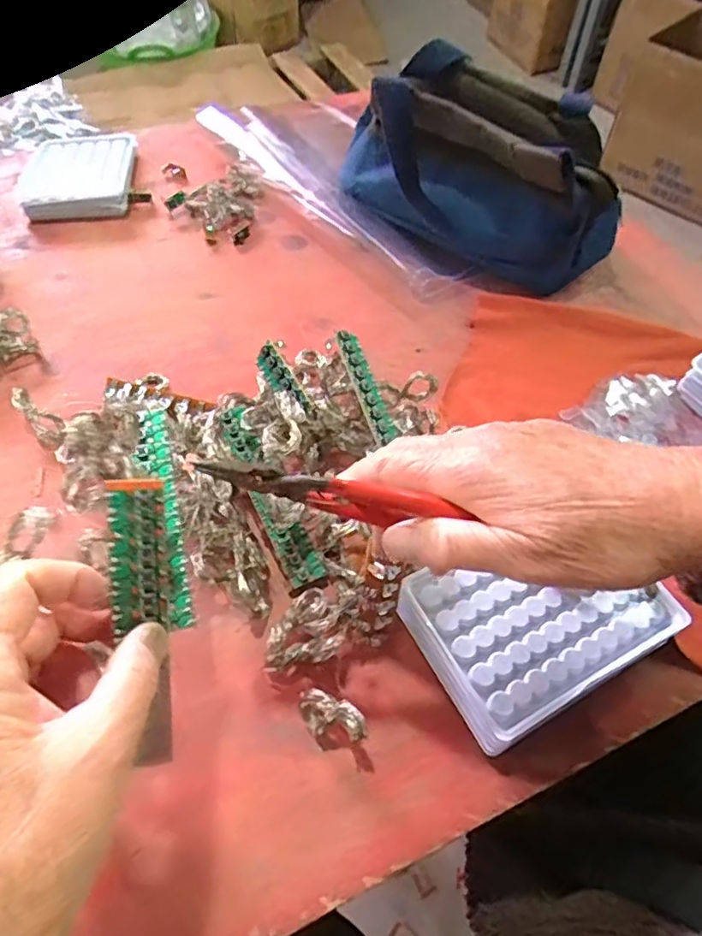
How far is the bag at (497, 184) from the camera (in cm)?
50.7
